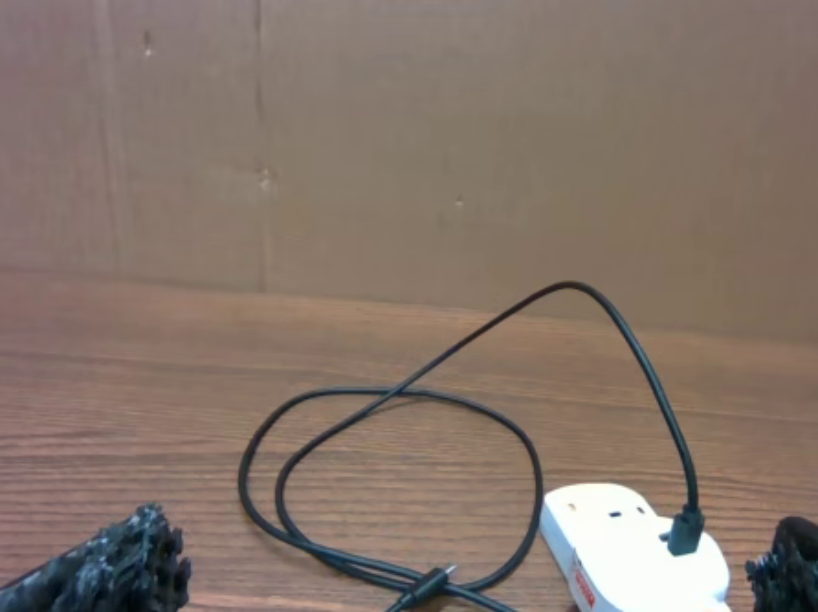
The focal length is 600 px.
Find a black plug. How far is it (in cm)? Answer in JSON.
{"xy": [690, 521], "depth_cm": 26.6}
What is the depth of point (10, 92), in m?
0.54
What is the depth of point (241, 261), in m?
0.61
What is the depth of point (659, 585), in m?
0.26
